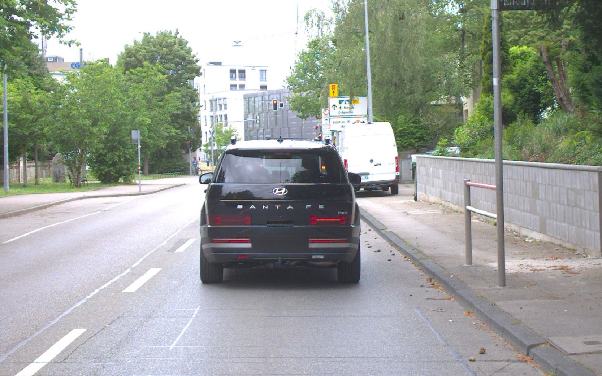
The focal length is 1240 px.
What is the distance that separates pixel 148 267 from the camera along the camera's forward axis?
15.9m

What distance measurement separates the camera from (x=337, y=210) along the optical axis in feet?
44.0

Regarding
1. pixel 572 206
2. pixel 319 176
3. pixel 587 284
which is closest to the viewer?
pixel 587 284

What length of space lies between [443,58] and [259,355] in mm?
51058

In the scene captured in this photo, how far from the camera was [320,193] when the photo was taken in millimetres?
13366

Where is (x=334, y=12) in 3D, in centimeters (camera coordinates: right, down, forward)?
(163, -856, 6052)

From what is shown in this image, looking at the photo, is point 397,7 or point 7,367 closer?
point 7,367

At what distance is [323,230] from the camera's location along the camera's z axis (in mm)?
13401

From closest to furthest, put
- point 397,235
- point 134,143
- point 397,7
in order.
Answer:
point 397,235
point 397,7
point 134,143

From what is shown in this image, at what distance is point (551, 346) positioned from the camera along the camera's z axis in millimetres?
8961

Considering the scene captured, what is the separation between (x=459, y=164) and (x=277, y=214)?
16698 mm

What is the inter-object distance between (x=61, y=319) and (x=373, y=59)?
1972 inches

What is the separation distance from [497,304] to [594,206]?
5526 mm

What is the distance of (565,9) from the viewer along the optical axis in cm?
1142

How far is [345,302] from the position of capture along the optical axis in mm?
12366

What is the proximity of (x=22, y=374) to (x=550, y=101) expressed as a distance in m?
26.8

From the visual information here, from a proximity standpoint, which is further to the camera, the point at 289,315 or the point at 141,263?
the point at 141,263

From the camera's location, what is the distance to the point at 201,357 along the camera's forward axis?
895 centimetres

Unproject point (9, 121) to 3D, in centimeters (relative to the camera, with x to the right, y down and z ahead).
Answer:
(-1497, -338, 6358)

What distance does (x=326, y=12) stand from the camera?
60.5 metres

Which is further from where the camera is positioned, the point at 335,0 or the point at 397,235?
the point at 335,0

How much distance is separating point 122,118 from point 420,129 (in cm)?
2069

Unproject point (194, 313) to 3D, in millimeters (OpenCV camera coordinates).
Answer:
(-984, 1150, 11446)
